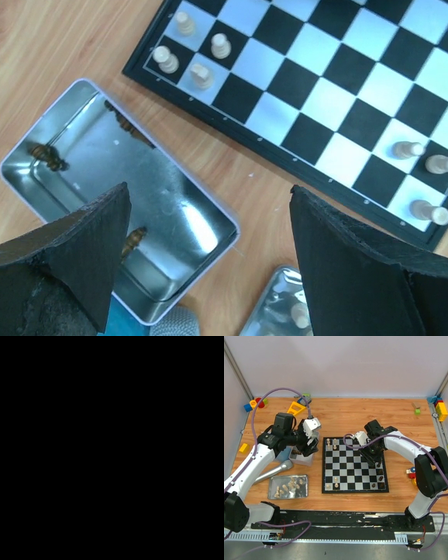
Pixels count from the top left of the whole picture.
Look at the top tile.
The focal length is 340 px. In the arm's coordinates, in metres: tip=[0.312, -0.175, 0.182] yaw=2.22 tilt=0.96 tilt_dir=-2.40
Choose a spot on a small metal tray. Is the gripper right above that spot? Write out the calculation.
Small metal tray: at (188, 220)
Going straight down, the gripper lands at: (232, 182)
Offset right in the image ≈ -0.041 m
Offset up in the image ≈ -0.038 m
Image right, in the arm's axes = (cos(yaw), sin(yaw)) = (cos(2.22), sin(2.22)) = (-0.605, 0.797)
Image up, in the arm's axes = (-sin(yaw), cos(yaw)) = (-0.797, -0.605)
Move = offset right * image right + offset up * image up = -0.041 * (-0.605, 0.797) + (-0.038) * (-0.797, -0.605) = (0.055, -0.010) m
Goal = tip + move = (0.312, -0.175) + (0.055, -0.010) = (0.367, -0.185) m
Distance to move = sqrt(0.055^2 + (-0.010)^2) = 0.056 m
Lined up (within 0.02 m)? 0.056 >= 0.02, so no
